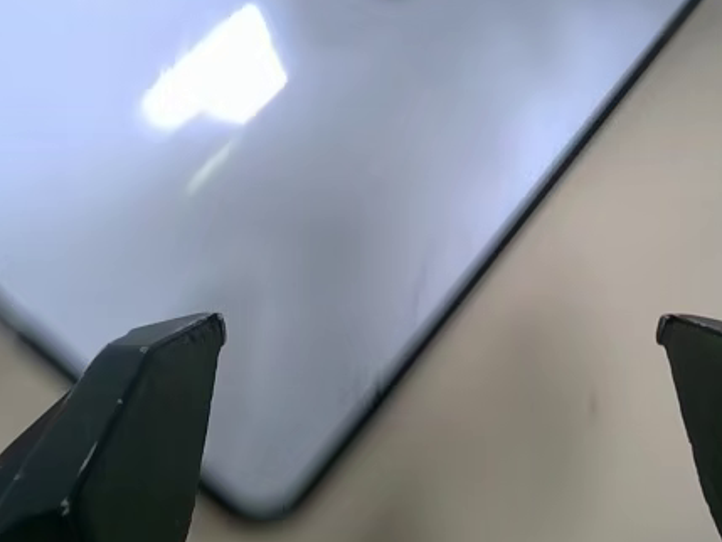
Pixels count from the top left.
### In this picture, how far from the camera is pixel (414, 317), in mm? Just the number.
141

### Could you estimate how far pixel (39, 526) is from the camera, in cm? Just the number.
5.8

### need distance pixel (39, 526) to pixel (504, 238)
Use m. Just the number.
0.120

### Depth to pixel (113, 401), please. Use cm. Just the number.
6.9

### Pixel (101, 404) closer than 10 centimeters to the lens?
Yes

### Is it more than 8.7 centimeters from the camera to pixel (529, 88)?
Yes

